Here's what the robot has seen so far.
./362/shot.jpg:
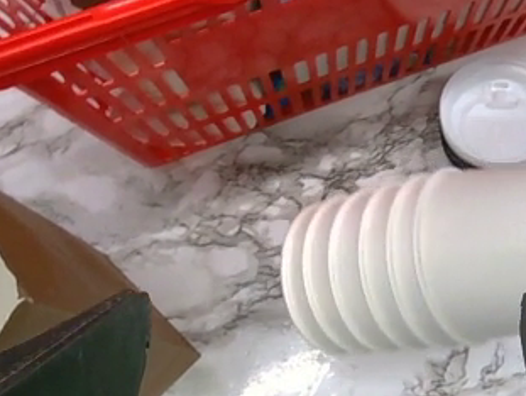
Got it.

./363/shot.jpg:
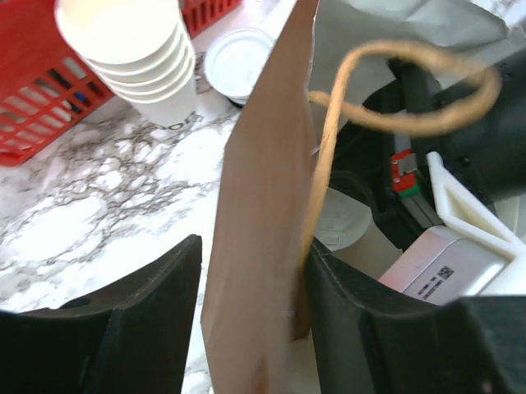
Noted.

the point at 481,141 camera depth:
0.123 m
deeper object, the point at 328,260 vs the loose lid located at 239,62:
the loose lid located at 239,62
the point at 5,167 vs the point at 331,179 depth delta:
0.191 m
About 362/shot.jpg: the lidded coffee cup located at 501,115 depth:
0.488 m
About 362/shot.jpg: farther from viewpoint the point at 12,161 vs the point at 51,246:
the point at 12,161
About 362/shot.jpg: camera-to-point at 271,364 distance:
0.495 m
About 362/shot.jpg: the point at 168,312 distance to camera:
0.519 m
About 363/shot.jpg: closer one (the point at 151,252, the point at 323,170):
the point at 323,170
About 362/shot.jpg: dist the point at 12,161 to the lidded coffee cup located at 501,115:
0.396 m
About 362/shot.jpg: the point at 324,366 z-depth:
0.489 m
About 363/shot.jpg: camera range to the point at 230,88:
0.381 m
